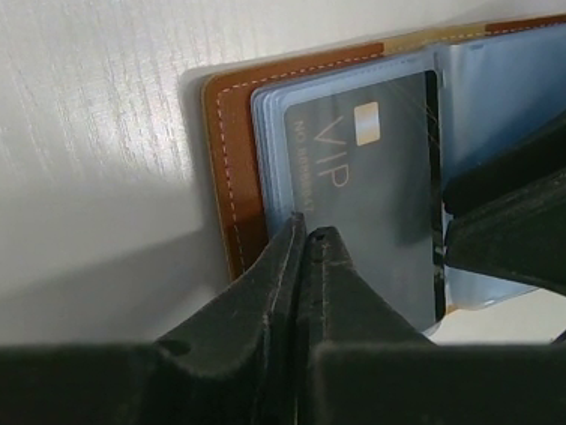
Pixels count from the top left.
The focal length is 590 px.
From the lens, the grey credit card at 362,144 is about 16 cm away.
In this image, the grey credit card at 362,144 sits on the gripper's right.
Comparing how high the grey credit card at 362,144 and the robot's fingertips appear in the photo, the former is higher.
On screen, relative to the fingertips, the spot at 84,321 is lower.
